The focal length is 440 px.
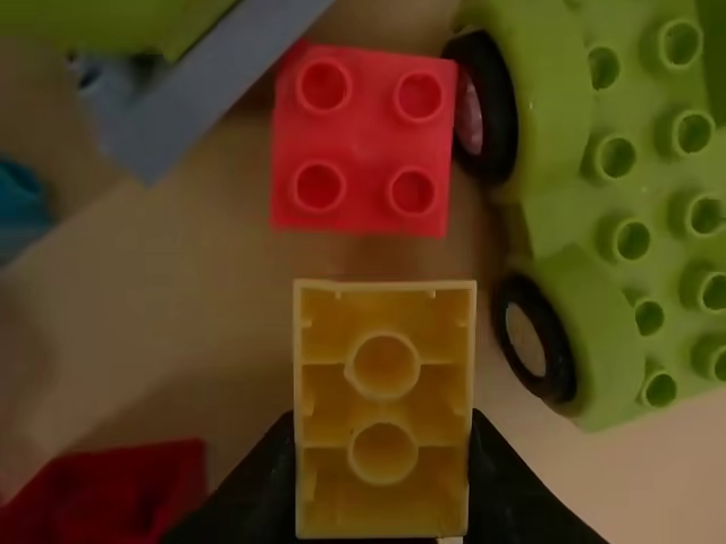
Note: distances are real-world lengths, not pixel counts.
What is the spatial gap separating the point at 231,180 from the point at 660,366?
99mm

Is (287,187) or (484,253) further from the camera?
(484,253)

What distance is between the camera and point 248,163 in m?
0.097

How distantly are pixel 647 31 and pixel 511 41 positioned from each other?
0.030 m

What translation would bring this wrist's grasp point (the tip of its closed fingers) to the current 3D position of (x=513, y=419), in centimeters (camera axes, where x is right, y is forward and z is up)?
(3.6, 2.0, -0.3)

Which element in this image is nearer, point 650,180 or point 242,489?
point 242,489

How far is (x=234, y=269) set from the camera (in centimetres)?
9.9

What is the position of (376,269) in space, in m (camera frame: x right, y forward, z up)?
(0.001, 0.104, 0.002)

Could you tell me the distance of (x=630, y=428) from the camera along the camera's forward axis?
0.394 ft

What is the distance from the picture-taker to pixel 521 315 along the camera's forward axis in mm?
91

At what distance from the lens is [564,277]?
0.085 m

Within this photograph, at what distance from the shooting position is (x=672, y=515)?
127 mm

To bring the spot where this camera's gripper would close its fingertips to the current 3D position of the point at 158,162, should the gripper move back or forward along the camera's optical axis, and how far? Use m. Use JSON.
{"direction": "back", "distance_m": 0.024}

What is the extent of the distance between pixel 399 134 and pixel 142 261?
2.44 inches

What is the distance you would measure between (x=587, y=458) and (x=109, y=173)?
13.7cm

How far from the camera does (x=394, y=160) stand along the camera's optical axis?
7.9 centimetres

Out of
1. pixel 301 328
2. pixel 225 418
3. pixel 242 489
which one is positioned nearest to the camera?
pixel 242 489

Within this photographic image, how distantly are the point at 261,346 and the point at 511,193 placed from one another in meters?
0.064

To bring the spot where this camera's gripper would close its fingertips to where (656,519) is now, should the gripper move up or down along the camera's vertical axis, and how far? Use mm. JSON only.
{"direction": "down", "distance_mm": 36}

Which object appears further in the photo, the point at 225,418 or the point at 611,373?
the point at 225,418

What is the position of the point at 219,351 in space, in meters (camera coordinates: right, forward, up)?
(-0.035, 0.102, -0.017)

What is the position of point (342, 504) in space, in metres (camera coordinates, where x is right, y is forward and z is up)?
(-0.006, 0.081, -0.042)

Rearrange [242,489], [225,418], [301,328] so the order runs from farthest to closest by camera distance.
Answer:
[225,418] > [301,328] > [242,489]

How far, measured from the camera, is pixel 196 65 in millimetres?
68

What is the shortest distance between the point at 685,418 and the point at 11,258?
17.0 centimetres

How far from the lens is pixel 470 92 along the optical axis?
8.1 cm

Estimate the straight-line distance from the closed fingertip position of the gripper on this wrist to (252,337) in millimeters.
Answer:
36
